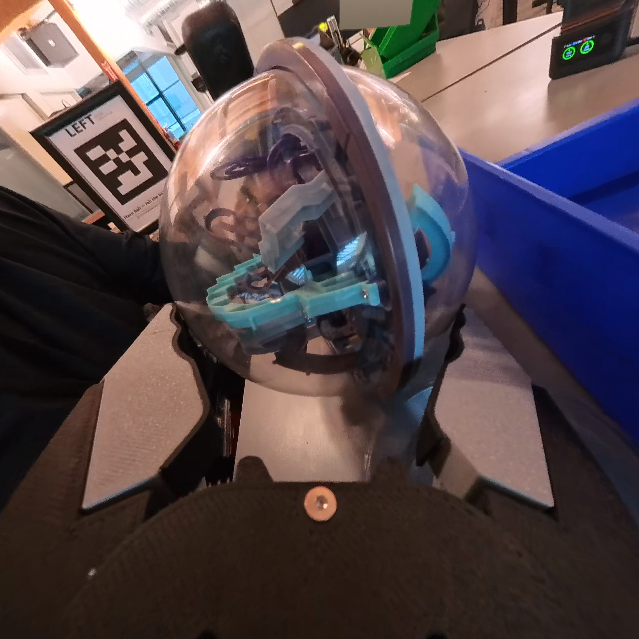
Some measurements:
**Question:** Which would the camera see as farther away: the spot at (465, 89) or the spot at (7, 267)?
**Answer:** spot at (465, 89)

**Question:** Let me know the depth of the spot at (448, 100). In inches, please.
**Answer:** 21.2

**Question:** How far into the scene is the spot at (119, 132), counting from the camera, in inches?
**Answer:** 26.8

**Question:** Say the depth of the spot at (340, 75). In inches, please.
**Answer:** 3.0

